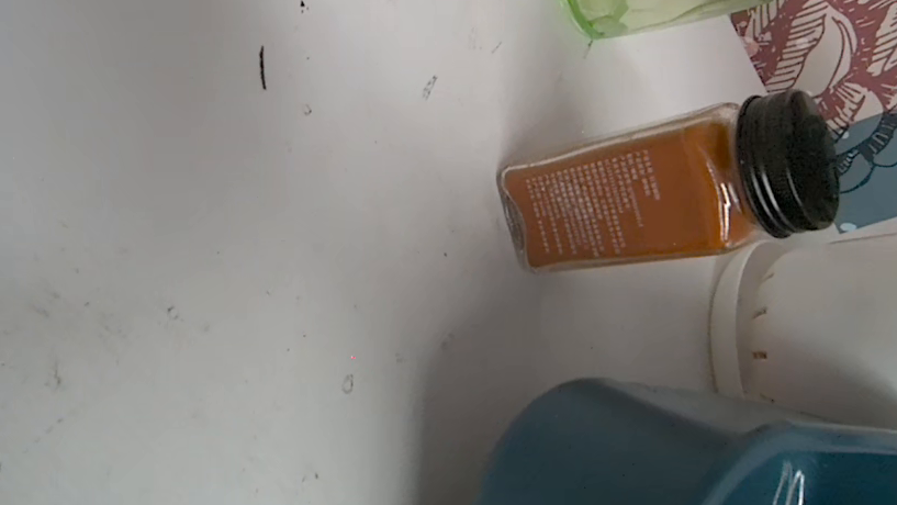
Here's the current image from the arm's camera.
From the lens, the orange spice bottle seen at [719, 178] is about 235 millimetres away.
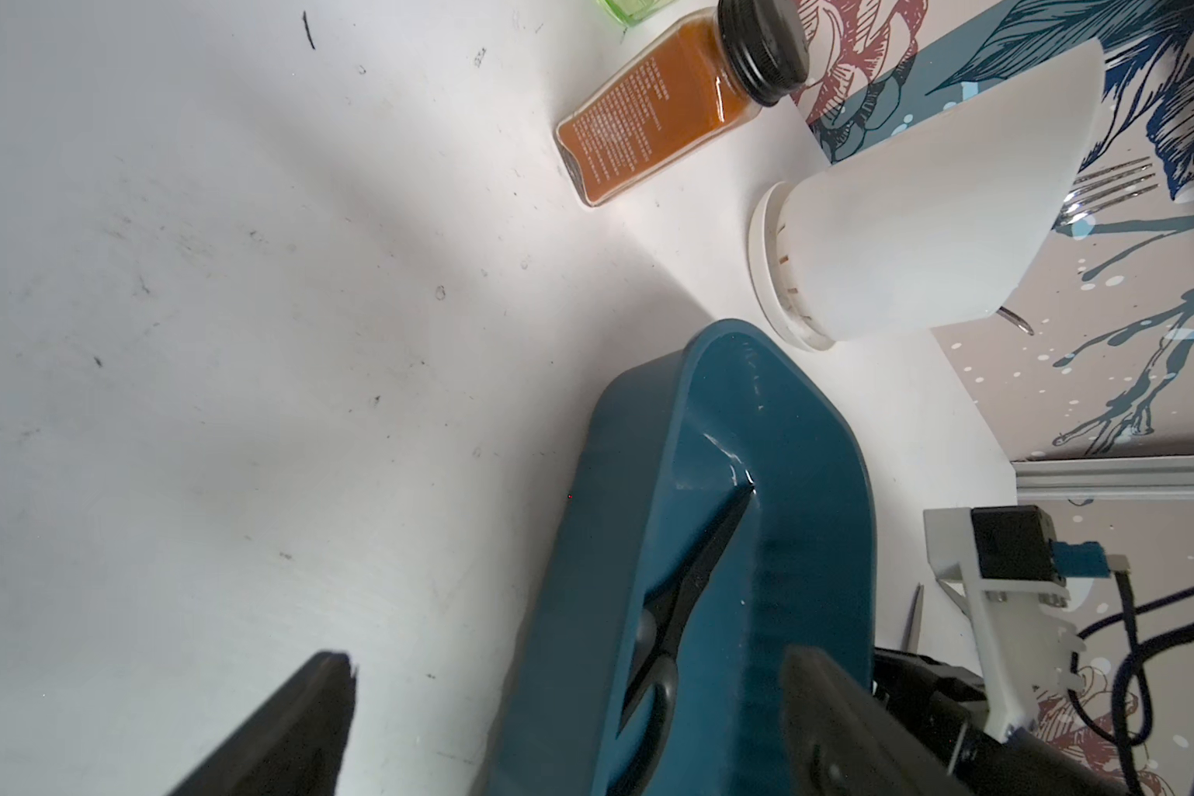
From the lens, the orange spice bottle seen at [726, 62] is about 195 millimetres away.
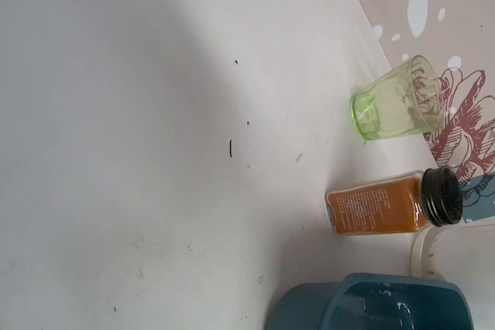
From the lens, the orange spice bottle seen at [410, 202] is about 245 millimetres away.
